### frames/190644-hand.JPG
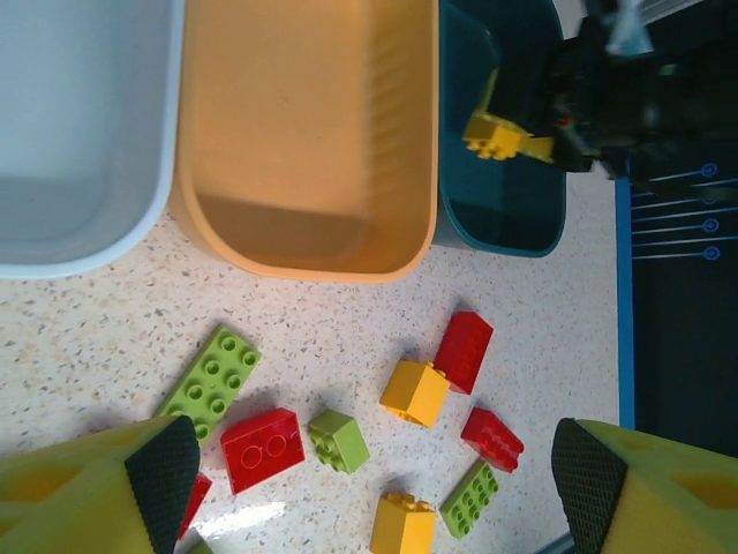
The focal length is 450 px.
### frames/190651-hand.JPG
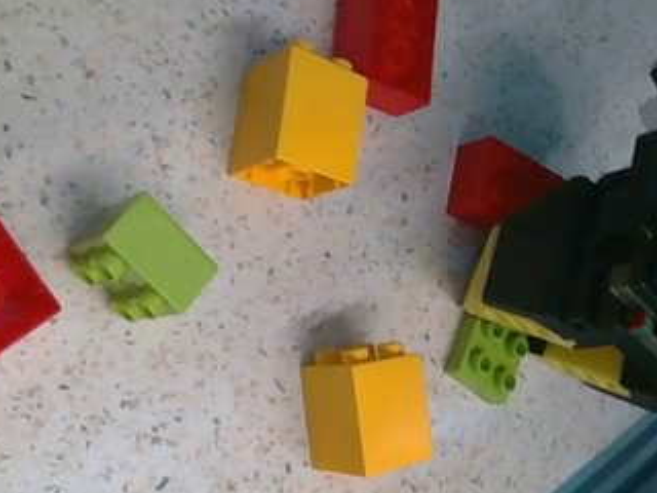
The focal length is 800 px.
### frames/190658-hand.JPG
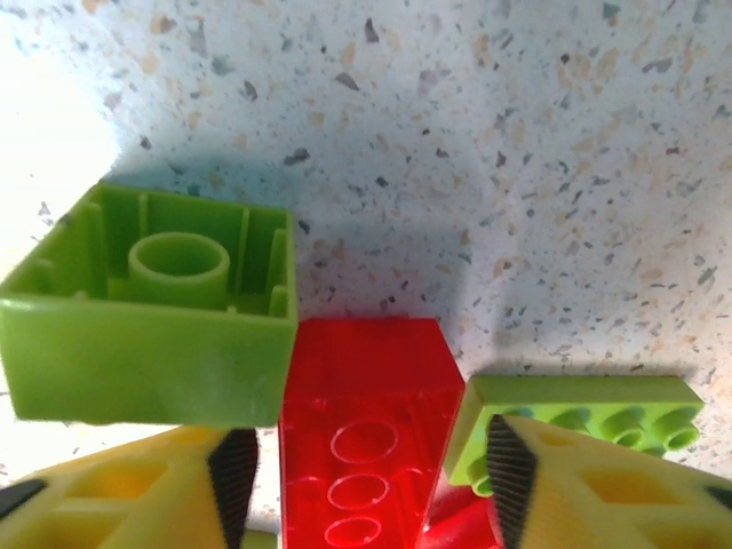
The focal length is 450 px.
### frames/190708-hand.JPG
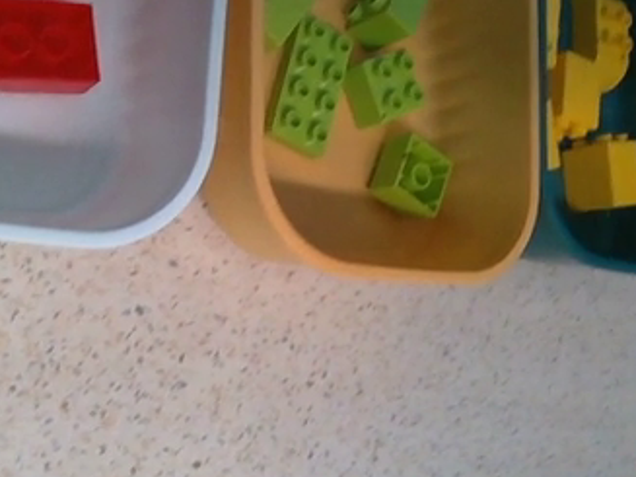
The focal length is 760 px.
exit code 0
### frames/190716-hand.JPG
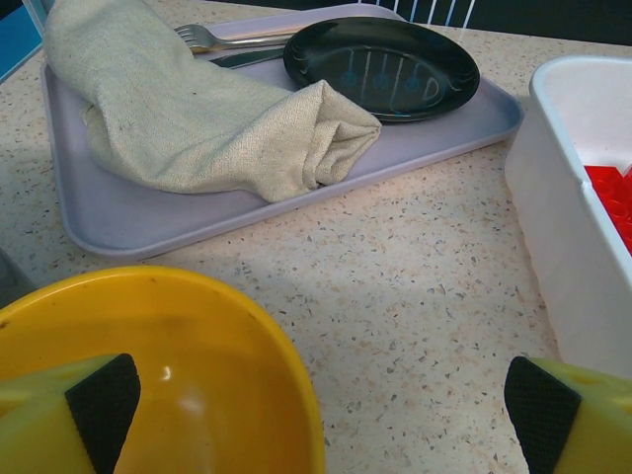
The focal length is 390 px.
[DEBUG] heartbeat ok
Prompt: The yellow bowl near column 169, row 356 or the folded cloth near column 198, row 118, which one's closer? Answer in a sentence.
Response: Weighing the folded cloth near column 198, row 118 against the yellow bowl near column 169, row 356 for camera distance, the nearer is the yellow bowl.

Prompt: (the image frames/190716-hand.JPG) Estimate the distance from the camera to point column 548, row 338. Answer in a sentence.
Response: From where the picture was taken, point column 548, row 338 is about 18.1 cm away.

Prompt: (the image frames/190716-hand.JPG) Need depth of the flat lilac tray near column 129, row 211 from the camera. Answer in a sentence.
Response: Seen from the camera, the flat lilac tray near column 129, row 211 lies at a depth of 20.8 cm.

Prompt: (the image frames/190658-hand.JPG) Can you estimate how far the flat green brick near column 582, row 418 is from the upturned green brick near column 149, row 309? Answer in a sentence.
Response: The Euclidean distance from the upturned green brick near column 149, row 309 to the flat green brick near column 582, row 418 measures 10.4 cm.

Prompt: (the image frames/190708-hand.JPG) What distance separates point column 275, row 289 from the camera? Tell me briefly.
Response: Point column 275, row 289 sits 36.5 cm from the camera.

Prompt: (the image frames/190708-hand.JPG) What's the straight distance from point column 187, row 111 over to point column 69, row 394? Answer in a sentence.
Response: In the real scene, point column 187, row 111 and point column 69, row 394 are separated by 12.4 cm, point to point.

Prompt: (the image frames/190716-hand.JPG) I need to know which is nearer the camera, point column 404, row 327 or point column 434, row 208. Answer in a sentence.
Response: Of the two, point column 404, row 327 and point column 434, row 208, the one nearest the camera is point column 404, row 327.

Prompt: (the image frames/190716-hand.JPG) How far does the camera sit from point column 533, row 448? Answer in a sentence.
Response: The camera sees point column 533, row 448 at a depth of 8.2 cm.

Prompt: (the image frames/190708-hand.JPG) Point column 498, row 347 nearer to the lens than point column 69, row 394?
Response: nope

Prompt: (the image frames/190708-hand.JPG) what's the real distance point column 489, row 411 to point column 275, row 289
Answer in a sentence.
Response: As the crow flies, point column 489, row 411 to point column 275, row 289 is 16.1 cm.

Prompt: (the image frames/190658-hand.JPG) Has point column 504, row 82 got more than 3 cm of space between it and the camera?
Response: yep

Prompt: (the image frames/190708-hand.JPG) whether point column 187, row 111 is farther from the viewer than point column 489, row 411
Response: nope

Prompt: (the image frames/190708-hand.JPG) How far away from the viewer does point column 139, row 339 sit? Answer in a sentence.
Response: Point column 139, row 339 lies at roughly 31.9 cm from the camera.

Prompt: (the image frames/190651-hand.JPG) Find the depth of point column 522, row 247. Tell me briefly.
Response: Point column 522, row 247 is at a depth of 30.0 cm.

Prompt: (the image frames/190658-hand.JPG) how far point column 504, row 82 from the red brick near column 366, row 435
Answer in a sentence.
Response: A straight line from point column 504, row 82 to the red brick near column 366, row 435 would be 6.5 cm long.

